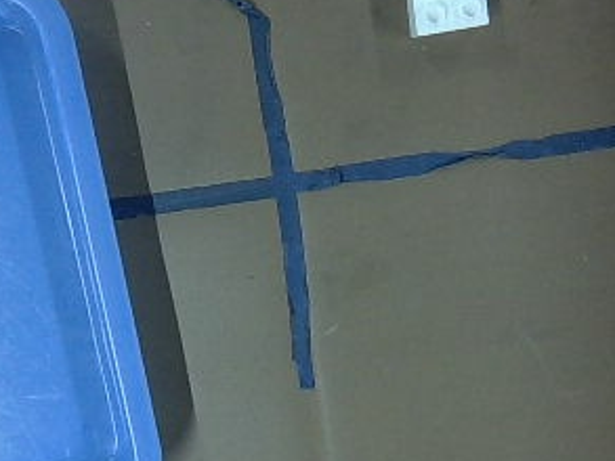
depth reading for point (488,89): 46 centimetres.
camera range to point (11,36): 44 centimetres.
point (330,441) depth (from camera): 48 centimetres.
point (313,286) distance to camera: 47 centimetres.
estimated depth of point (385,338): 48 centimetres.
